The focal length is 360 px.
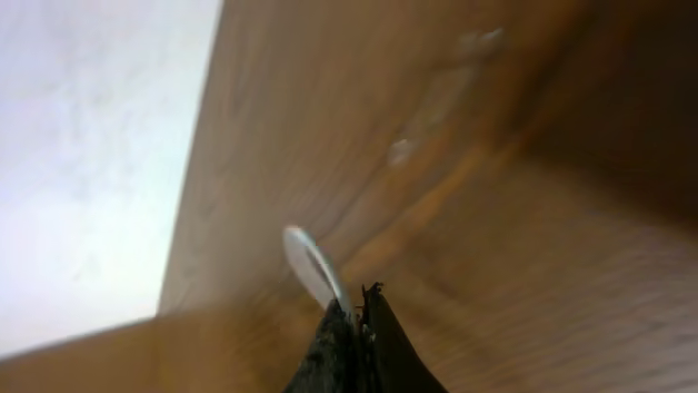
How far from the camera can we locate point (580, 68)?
0.404ft

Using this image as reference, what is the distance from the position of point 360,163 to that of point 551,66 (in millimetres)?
118

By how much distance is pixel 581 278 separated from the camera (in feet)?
0.426

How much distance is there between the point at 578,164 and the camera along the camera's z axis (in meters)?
0.127

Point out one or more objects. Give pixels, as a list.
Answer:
- white cable (310, 258)

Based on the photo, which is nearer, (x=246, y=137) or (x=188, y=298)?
(x=246, y=137)

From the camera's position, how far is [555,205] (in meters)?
0.135

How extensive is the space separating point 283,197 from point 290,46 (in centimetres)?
12.2

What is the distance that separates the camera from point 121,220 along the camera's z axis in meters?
0.625

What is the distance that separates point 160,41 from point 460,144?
382mm

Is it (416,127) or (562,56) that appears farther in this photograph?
(416,127)

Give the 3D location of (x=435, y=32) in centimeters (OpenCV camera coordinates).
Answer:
(4.1, -7.8, 17.0)

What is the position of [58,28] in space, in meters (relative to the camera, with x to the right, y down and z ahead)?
(-0.285, -0.164, 0.348)

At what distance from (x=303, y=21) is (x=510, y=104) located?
0.579 ft

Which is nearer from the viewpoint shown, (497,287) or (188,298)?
(497,287)

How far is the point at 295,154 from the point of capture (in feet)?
0.945

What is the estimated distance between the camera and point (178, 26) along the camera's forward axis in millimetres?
393

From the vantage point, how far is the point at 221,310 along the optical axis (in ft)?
1.628
